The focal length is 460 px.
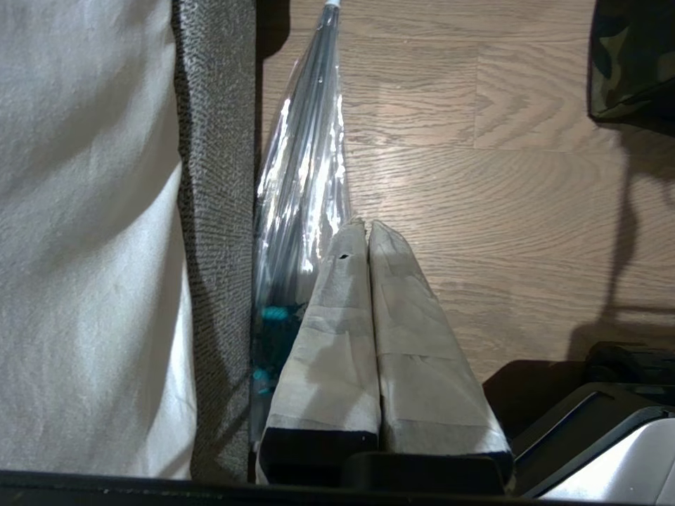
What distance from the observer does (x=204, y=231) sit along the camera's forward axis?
11.01 inches

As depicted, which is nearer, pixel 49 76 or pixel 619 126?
pixel 49 76

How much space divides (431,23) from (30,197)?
555mm

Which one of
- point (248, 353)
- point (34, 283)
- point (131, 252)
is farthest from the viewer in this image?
point (248, 353)

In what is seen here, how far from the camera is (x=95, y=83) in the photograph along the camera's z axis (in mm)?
149

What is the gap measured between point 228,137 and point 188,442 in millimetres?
213

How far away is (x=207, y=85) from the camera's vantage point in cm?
27.6

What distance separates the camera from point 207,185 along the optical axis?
0.284 meters

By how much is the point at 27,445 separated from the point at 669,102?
594mm

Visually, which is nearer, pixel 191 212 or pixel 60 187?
pixel 60 187

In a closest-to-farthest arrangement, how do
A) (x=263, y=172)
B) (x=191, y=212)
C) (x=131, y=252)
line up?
(x=131, y=252), (x=191, y=212), (x=263, y=172)

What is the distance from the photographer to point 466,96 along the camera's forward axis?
568mm

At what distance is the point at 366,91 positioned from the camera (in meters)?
0.568

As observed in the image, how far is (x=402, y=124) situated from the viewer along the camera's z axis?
56.9cm

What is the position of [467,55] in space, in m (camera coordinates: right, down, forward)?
(0.159, -0.241, 0.566)

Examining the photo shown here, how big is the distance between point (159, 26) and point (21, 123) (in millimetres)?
124

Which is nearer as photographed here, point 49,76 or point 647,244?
point 49,76

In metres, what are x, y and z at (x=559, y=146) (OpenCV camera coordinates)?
(0.272, -0.131, 0.571)

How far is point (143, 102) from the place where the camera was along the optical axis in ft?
0.615

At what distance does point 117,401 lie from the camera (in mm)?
161

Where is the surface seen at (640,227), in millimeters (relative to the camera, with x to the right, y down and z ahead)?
(374, -31, 575)

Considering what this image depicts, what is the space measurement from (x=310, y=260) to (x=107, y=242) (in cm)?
35.5

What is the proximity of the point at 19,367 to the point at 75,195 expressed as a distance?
56mm
